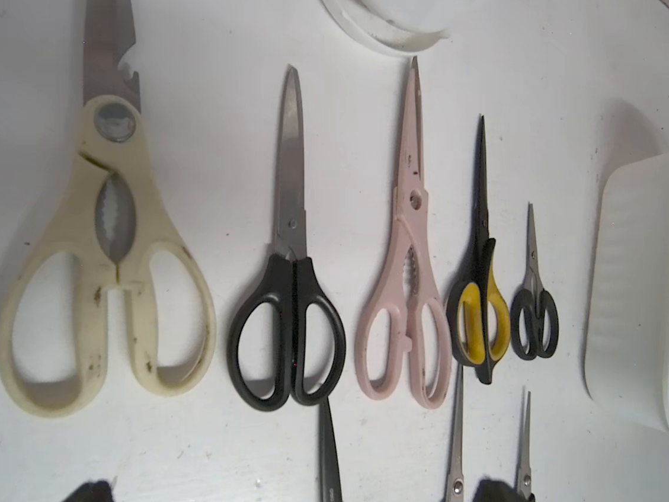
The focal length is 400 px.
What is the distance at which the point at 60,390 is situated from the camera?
148 millimetres

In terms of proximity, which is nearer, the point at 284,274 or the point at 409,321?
the point at 284,274

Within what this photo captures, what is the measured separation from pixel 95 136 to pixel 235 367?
112 mm

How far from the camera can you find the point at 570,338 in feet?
1.228

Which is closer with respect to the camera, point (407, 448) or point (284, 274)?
point (284, 274)

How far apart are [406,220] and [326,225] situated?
0.054 metres

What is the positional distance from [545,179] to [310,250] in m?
0.246

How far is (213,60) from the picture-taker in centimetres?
19.8

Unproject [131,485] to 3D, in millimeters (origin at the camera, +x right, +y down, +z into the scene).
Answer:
(-89, 97, 162)

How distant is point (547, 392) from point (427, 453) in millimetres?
144

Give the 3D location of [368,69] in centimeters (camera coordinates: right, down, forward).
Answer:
(1.9, -10.5, 25.7)

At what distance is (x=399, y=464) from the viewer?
25.1 centimetres

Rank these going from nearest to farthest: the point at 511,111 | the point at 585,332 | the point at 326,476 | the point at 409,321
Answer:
the point at 326,476
the point at 409,321
the point at 511,111
the point at 585,332

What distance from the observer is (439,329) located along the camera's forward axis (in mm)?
271

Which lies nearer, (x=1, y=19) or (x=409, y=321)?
(x=1, y=19)

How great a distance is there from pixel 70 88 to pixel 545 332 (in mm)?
367

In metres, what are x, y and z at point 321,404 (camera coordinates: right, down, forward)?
(-0.008, 0.081, 0.220)

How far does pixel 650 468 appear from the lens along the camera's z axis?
1.483 feet

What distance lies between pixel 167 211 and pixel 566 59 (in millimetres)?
387

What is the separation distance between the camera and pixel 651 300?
0.340m

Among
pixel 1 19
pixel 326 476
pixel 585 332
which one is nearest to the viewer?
pixel 1 19

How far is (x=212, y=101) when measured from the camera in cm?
19.7

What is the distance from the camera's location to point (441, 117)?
0.294 metres
